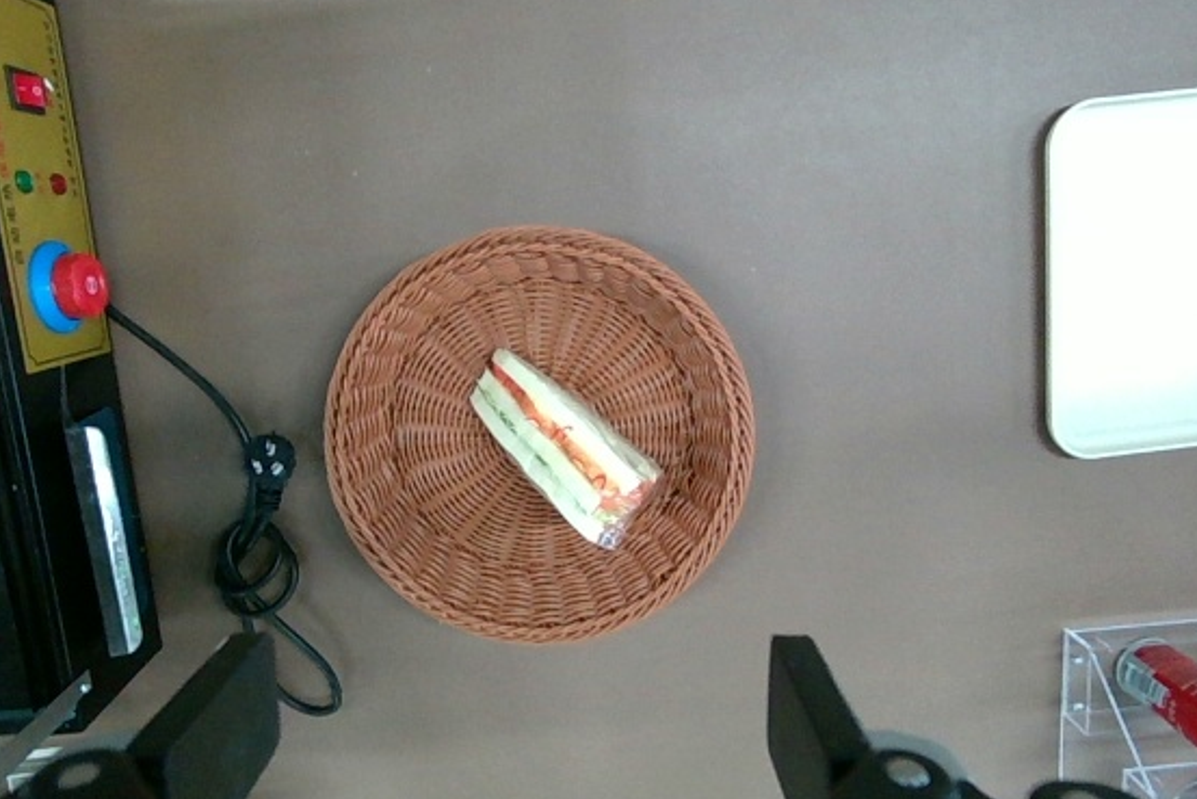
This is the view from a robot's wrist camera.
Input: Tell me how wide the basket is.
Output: approximately 29.1 centimeters
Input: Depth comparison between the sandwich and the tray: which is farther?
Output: the tray
